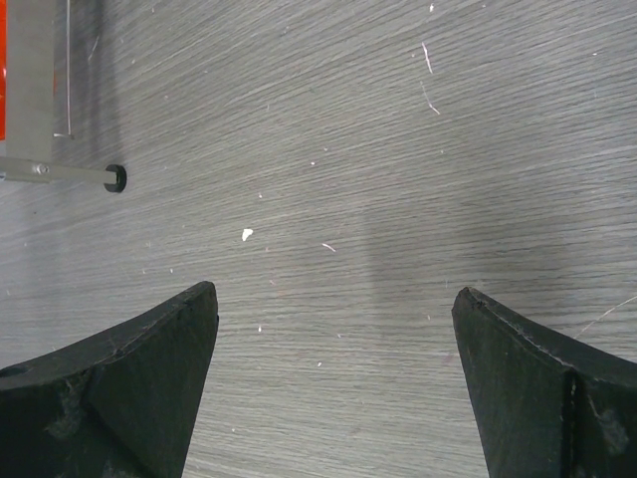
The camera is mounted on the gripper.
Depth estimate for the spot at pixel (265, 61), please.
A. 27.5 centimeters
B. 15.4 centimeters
A.

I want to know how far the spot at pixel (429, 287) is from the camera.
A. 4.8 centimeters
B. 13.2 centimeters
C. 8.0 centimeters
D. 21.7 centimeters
D.

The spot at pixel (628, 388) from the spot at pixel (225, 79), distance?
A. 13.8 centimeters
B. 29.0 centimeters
B.

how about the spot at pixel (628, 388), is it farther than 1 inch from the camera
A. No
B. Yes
B.

